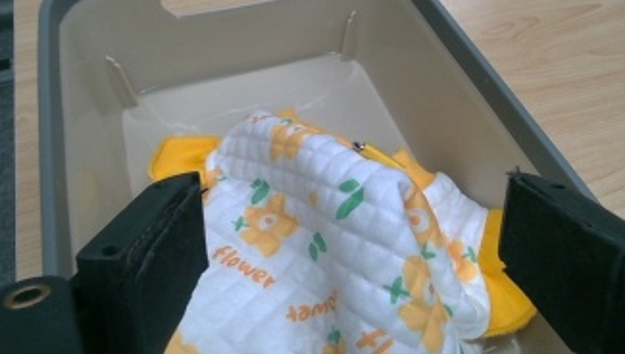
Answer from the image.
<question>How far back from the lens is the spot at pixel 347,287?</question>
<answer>138 mm</answer>
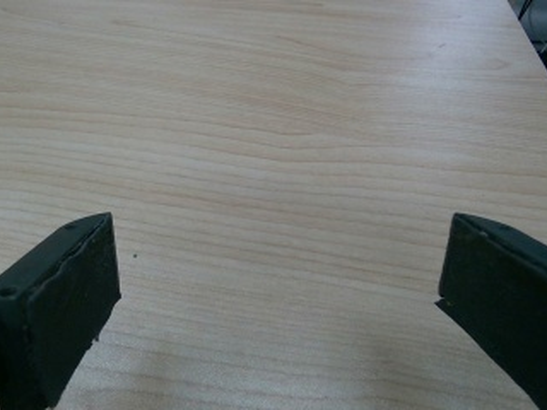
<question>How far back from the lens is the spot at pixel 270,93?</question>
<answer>198 mm</answer>
